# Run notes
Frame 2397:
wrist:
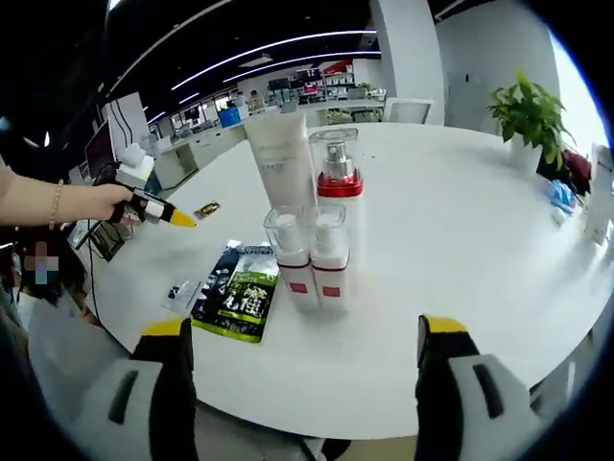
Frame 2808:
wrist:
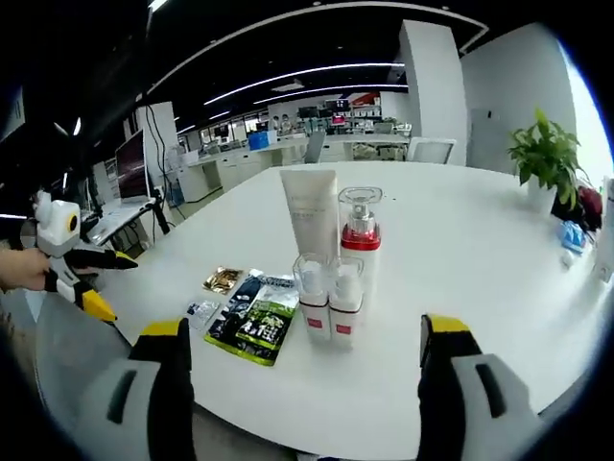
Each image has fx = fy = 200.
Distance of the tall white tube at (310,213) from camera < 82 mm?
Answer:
Nope
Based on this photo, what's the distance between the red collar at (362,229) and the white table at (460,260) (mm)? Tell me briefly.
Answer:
260 mm
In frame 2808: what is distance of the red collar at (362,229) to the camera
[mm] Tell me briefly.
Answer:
Close to 175 mm.
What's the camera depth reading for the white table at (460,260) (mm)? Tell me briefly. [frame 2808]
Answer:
Depth: 281 mm.
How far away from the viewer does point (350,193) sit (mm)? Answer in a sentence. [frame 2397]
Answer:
I'd say 153 mm.
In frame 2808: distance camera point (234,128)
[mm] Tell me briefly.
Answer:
Roughly 5158 mm from the viewpoint.
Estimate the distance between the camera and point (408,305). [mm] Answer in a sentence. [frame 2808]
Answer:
I'd say 236 mm.
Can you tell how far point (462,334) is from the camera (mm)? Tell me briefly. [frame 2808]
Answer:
62 mm, roughly.
